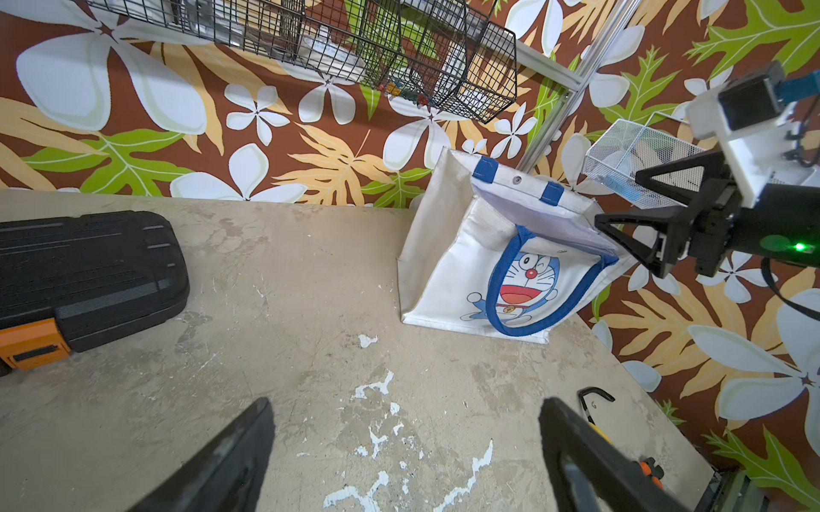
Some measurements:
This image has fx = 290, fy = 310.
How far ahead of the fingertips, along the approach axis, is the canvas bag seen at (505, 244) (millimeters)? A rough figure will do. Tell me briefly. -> Around 279 mm to go.
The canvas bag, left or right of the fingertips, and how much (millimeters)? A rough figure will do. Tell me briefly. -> Something like 128 mm to the right.
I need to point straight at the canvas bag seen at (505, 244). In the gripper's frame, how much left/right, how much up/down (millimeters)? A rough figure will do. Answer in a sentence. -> You'd move 128 mm to the right and 73 mm down.
